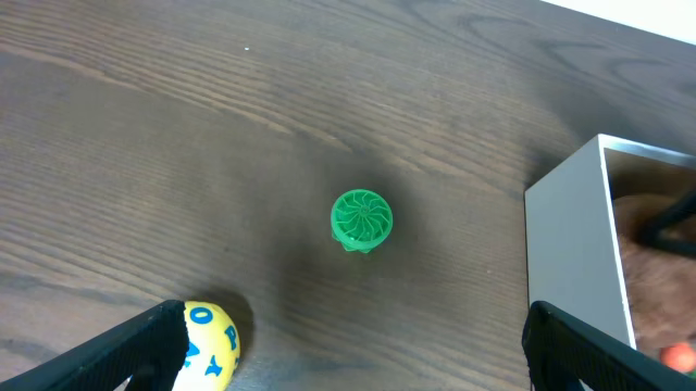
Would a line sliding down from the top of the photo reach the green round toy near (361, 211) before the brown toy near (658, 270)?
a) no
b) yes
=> b
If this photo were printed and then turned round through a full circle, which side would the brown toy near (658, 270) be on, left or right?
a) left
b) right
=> b
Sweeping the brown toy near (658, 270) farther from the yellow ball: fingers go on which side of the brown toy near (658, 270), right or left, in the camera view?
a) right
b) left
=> b
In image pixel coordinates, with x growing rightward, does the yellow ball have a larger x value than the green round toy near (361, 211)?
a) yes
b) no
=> b
